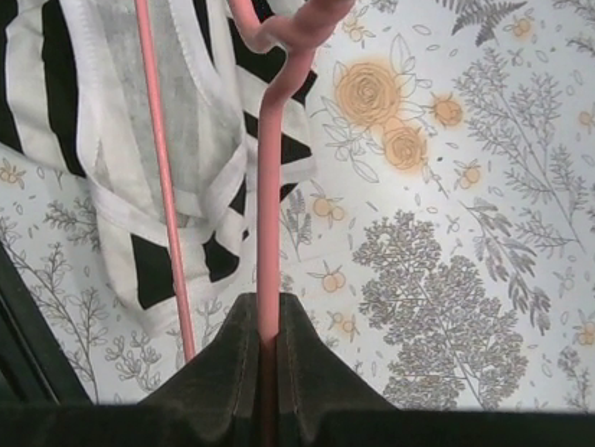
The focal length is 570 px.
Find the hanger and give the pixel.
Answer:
(270,169)

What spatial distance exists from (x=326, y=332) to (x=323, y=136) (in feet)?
0.403

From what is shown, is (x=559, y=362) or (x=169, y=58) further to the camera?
(x=559, y=362)

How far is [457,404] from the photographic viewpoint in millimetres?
380

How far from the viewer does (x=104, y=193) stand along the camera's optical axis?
0.280 meters

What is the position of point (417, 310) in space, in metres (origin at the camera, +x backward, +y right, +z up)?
(-0.372, 0.078, -0.057)

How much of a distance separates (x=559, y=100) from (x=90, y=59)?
30.9 cm

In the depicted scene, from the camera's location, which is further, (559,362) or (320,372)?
(559,362)

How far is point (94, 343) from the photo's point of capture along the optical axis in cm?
32.1

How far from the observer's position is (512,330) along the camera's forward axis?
1.280 feet

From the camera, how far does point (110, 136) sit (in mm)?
290

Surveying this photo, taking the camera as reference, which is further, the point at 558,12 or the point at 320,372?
the point at 558,12

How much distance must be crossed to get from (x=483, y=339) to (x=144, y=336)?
223 mm

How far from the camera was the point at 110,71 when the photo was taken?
278 millimetres

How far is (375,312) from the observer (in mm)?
365

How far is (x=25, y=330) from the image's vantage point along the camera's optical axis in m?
0.312

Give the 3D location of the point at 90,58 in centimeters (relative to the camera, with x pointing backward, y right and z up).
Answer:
(-27.3, -10.2, 8.1)

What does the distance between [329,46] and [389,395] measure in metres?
0.226
